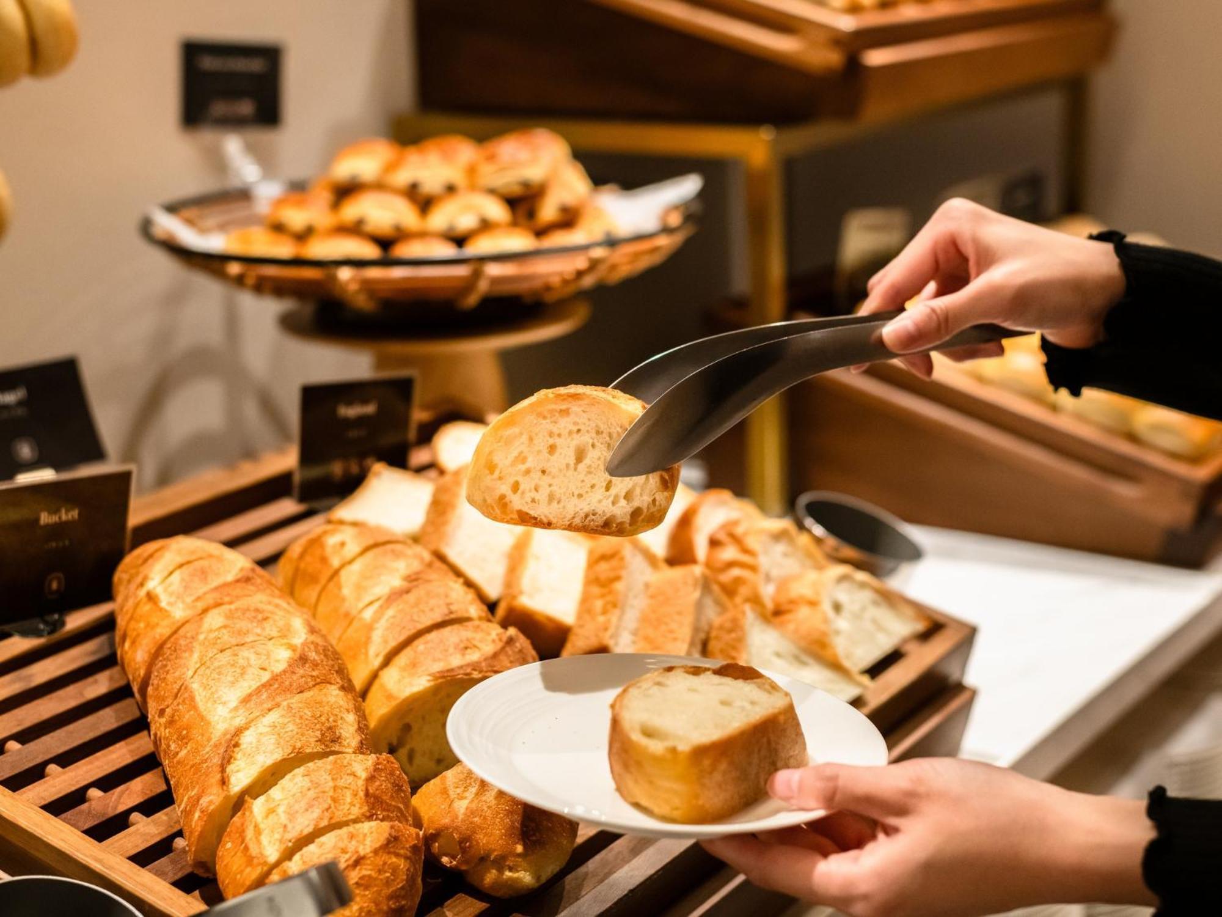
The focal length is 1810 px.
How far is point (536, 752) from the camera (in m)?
0.781
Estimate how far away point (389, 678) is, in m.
0.875
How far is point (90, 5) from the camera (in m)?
1.348
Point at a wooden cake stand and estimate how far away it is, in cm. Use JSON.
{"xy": [441, 346], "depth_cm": 120.5}
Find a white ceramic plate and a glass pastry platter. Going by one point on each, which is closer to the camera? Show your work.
White ceramic plate: at (574, 726), depth ≈ 80.3 cm
Glass pastry platter: at (434, 272), depth ≈ 113.4 cm
Compare the depths: 80.3 < 113.4
Closer to the camera: white ceramic plate
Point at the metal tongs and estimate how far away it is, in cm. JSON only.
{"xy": [743, 381], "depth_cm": 80.3}
